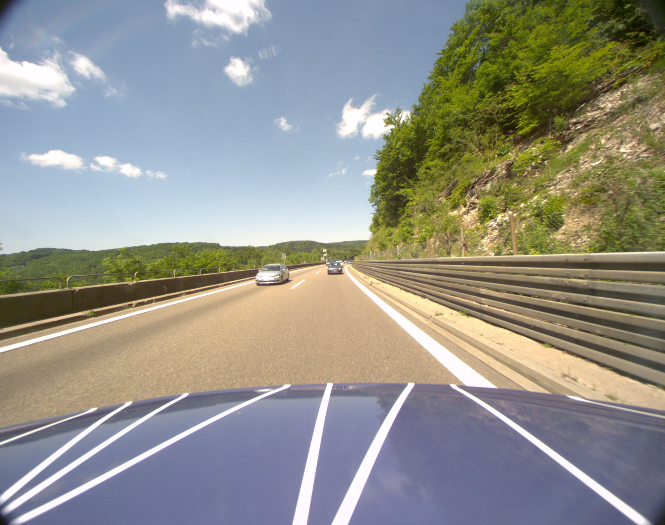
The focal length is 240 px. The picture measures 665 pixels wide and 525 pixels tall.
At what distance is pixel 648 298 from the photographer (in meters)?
2.40

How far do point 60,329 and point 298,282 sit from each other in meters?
13.1

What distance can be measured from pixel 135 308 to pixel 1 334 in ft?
10.6

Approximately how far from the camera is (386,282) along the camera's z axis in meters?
13.8

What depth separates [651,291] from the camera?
2.37m

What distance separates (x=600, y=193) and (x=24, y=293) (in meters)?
19.3

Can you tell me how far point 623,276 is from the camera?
2.58 m

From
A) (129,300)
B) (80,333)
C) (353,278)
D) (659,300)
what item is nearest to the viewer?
(659,300)

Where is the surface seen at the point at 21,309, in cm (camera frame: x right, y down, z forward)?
(-786, 119, 599)

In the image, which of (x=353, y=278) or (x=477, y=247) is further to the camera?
(x=353, y=278)

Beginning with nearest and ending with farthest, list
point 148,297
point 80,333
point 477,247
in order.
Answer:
point 80,333 → point 477,247 → point 148,297

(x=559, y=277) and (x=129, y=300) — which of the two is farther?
(x=129, y=300)

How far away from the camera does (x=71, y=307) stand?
714 cm

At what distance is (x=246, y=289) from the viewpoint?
48.8ft

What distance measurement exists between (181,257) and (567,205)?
30689mm

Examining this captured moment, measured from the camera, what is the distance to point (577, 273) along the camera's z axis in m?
3.04

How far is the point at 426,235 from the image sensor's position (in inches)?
634

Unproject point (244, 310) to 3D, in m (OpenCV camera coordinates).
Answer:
(-3.16, 1.70, 8.52)

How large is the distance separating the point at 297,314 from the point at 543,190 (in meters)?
9.91

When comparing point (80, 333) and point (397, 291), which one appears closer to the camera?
point (80, 333)

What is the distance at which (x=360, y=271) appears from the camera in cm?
2825

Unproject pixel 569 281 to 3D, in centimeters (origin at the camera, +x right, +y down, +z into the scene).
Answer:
(308, 25, 316)

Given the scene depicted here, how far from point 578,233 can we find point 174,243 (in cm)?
3065
